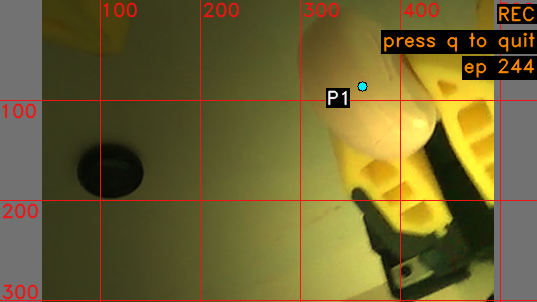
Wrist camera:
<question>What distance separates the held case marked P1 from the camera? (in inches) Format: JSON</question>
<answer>{"estimate_in": 6}</answer>
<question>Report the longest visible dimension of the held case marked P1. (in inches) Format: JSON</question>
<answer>{"estimate_in": 2}</answer>
